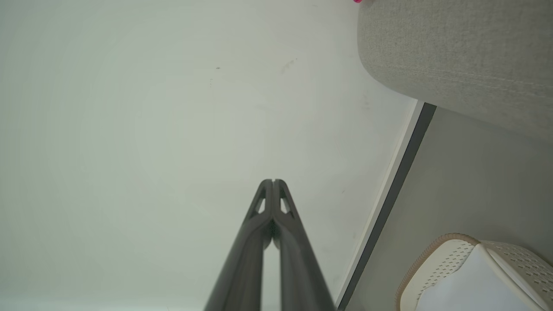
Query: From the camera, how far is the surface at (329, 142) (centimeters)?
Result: 59.9 centimeters.
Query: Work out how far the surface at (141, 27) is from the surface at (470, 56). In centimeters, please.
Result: I'd say 58.8 centimeters.
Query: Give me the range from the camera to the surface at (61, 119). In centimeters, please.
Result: Depth: 53.1 centimeters.
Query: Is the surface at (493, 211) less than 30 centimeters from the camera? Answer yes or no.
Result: No
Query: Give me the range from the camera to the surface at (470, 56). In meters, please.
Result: 0.163 meters.
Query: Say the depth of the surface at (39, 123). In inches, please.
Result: 20.9 inches from the camera.
